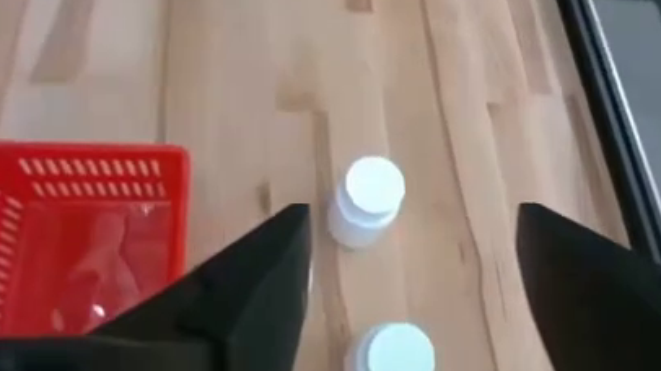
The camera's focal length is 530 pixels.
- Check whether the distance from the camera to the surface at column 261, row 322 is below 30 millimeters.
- no
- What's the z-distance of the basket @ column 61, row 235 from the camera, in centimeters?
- 34.5 centimeters
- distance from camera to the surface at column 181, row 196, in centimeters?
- 31.7 centimeters
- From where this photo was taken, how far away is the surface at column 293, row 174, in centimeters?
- 38.2 centimeters
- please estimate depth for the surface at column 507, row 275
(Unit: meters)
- 0.377 meters
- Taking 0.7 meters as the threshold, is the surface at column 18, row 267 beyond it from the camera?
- no
